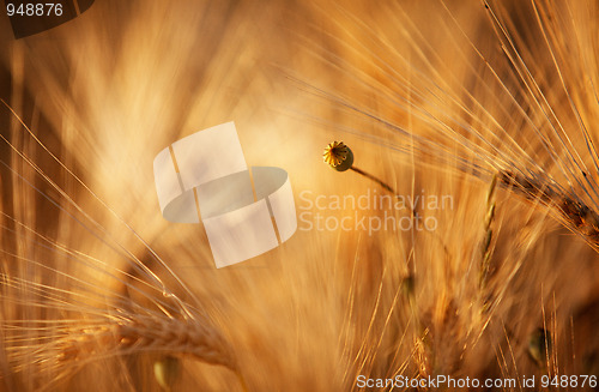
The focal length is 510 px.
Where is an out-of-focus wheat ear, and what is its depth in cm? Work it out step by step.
Pixel: (488, 237)
Edges: (483, 308), (494, 175)
Apparent size = sqrt((494 - 483)**2 + (308 - 175)**2) = 133 px
Actual size ~ 5.5 cm
Depth = focal length * actual size / apparent size = 510 * 5.5 / 133 = 21.1 cm
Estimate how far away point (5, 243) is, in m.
0.251
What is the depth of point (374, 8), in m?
0.246
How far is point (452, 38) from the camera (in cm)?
24.4
